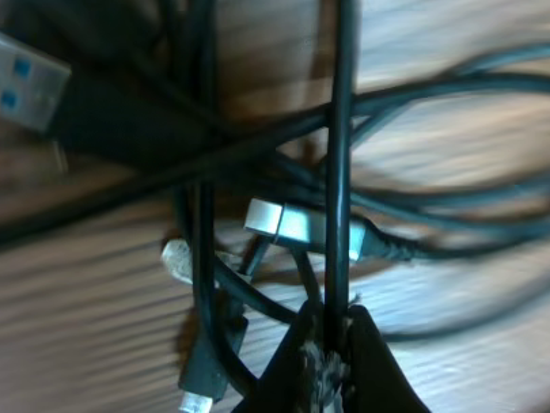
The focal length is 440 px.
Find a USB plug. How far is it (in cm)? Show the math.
Location: (15, 80)
Opposite edges: (69, 150), (101, 76)
Apparent size = √((101 - 69)² + (150 - 76)²) = 81 px
Physical size ≈ 1.8 cm
Depth = focal length × physical size / apparent size = 440 × 1.8 / 81 = 9.8 cm
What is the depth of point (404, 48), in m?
0.104
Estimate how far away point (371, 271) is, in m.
0.122
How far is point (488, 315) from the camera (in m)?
0.134
